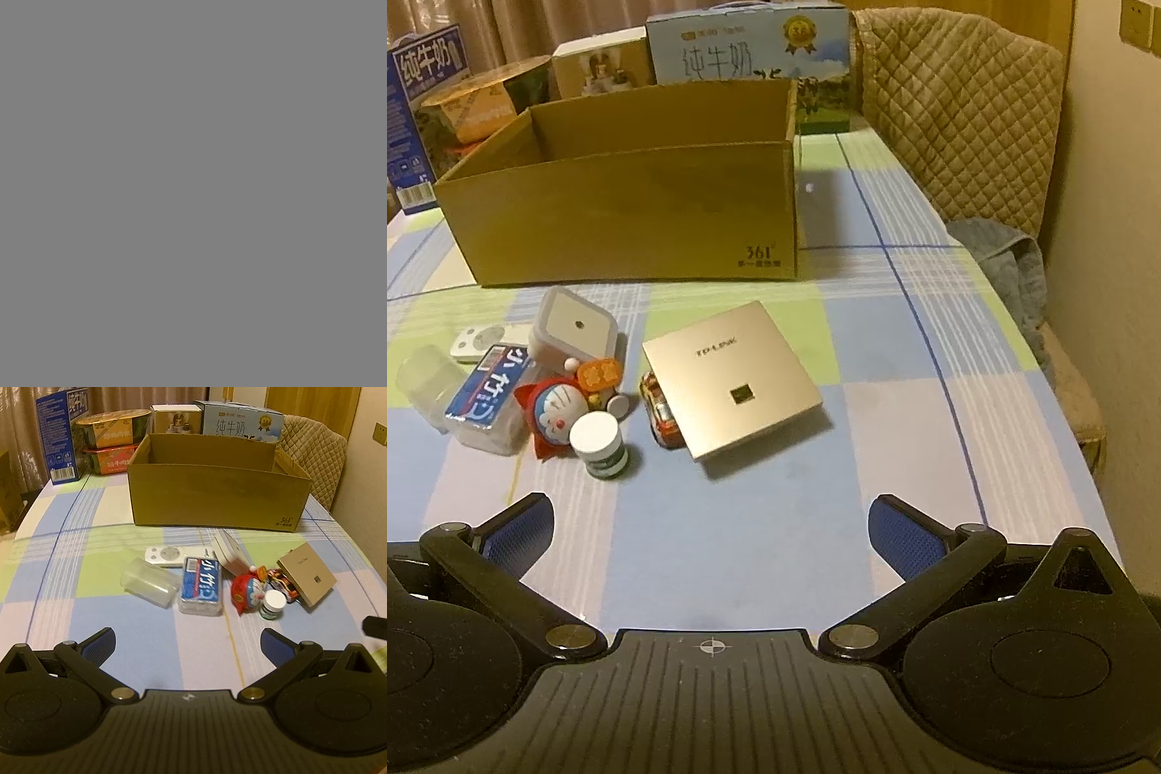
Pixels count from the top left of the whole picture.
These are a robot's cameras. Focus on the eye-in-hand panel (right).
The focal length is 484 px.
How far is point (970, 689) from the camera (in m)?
0.043
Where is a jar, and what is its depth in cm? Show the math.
Location: (597, 445)
Endpoints: (585, 415), (615, 475)
Span in pixels = √((615 − 585)² + (475 − 415)²) = 67 px
True span ≈ 4.2 cm
Depth = focal length × true span ÷ span in pixels = 484 × 4.2 ÷ 67 = 30.3 cm
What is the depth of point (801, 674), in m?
0.050
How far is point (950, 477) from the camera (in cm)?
26.6
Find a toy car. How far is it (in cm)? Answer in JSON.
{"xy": [660, 410], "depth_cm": 30.4}
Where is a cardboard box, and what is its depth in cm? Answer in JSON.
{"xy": [636, 194], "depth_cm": 36.3}
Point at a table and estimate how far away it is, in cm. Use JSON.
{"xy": [906, 388], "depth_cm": 31.7}
